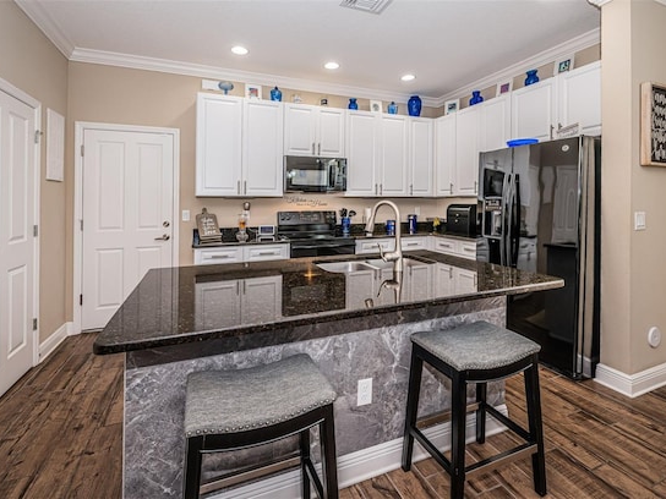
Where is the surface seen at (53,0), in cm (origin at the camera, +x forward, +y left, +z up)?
(267, 202, 179)

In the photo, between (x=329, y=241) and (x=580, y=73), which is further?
(x=329, y=241)

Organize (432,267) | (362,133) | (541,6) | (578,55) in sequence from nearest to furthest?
(432,267) < (541,6) < (578,55) < (362,133)

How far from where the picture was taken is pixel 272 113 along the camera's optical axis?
394 cm

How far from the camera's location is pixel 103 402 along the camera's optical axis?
93.7 inches

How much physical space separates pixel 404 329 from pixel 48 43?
143 inches

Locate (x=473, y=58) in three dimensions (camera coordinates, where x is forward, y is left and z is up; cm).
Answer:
(380, -137, 188)

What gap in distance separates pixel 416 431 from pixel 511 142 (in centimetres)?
273

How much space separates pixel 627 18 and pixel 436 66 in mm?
1707

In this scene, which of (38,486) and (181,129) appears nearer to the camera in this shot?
(38,486)

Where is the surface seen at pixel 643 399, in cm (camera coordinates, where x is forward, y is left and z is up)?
(257, -203, -98)

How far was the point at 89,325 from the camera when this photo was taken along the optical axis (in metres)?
3.66

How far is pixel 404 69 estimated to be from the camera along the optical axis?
4.03 m

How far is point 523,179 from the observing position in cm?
307

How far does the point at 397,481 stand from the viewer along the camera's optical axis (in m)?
1.73

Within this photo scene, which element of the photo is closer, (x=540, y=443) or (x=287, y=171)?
(x=540, y=443)

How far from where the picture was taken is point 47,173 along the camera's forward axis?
3.02 metres

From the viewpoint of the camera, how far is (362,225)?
484 cm

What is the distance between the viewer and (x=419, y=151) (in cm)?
476

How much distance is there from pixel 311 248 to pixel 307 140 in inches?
46.7

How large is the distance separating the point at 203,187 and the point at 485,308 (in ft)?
9.37

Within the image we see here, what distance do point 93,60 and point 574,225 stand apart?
4.40 m

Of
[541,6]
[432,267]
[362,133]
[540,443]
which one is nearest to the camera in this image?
[540,443]
